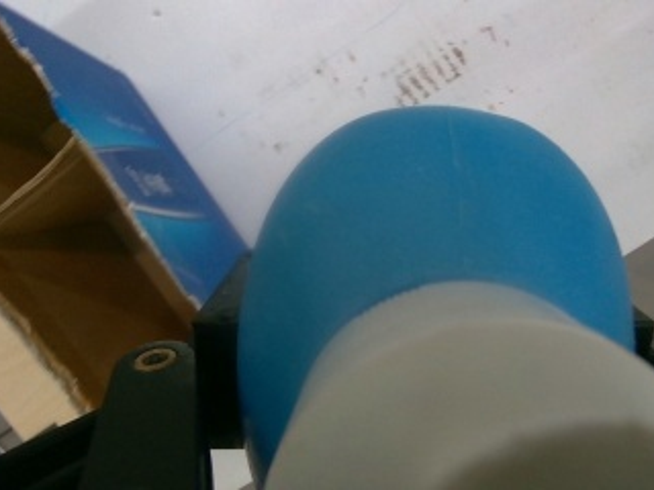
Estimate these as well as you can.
Operator: Estimate the camera's range to point (x=21, y=374).
Robot: roughly 19 inches
Operator: What is the depth value of point (x=250, y=233)?
Robot: roughly 16 inches
Operator: Is point (x=72, y=362) in front of point (x=256, y=127), as seen from the camera? (Y/N)
Robot: Y
